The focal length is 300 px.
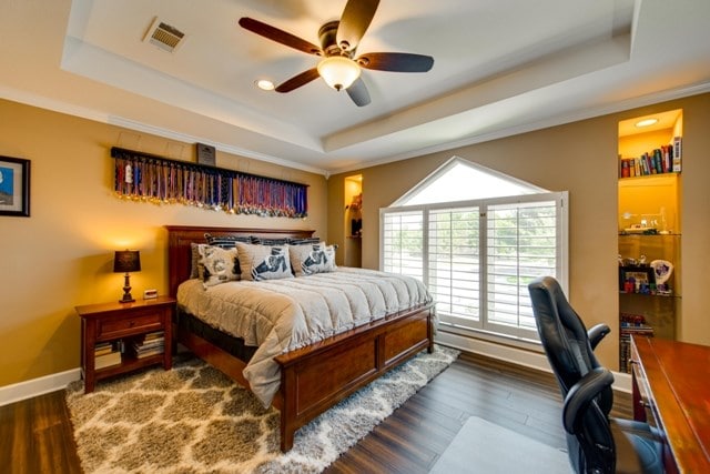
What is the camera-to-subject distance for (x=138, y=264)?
2740 millimetres

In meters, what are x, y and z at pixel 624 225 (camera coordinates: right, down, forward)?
(2.52, -0.10, 2.77)

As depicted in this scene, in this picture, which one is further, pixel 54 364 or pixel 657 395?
pixel 54 364

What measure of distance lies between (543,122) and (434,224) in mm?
1545

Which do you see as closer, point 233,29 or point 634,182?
point 233,29

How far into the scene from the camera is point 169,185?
10.7 ft

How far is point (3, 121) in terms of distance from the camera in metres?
2.38

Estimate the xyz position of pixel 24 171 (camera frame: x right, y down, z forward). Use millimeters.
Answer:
(-2726, -541, 2441)

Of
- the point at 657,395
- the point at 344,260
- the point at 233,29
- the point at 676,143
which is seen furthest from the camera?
the point at 344,260

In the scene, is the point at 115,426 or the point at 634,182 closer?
the point at 115,426

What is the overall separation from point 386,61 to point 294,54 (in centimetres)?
79

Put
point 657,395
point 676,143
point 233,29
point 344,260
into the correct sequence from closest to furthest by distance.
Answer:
point 657,395 < point 233,29 < point 676,143 < point 344,260

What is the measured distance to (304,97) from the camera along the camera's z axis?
290cm

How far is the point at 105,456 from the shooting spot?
1745mm

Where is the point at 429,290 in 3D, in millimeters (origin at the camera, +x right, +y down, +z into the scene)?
(948, 674, 3744)

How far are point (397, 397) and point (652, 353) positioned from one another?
64.8 inches

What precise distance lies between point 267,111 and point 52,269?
2453 millimetres

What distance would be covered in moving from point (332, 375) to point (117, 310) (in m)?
1.94

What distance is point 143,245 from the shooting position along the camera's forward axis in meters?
3.09

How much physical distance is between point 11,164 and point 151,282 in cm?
144

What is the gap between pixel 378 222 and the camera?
4.39m

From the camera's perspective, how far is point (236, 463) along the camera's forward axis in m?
1.71

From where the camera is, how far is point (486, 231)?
3.30 m
